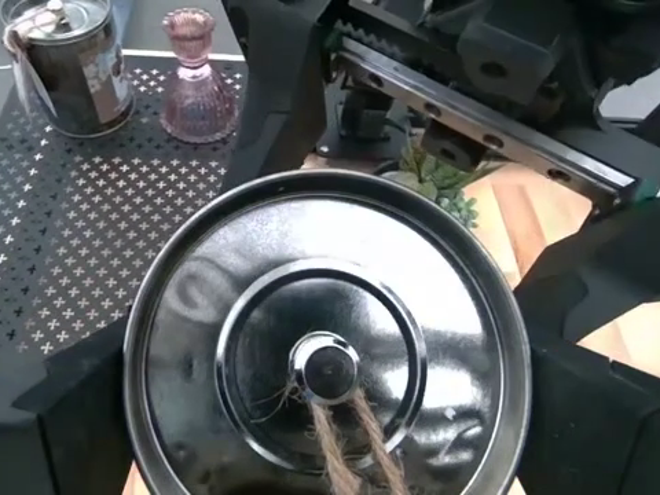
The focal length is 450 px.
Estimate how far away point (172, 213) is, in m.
0.347
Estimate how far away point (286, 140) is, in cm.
14.3
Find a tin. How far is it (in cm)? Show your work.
Pixel: (62, 36)
Edge pixels: (16, 78), (121, 55)
Span in the image = sqrt((121 - 16)**2 + (78 - 55)**2) = 107 px
True span ~ 7.9 cm
Depth = focal length * true span / span in the image = 450 * 7.9 / 107 = 33.2 cm
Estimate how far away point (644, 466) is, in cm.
6.0
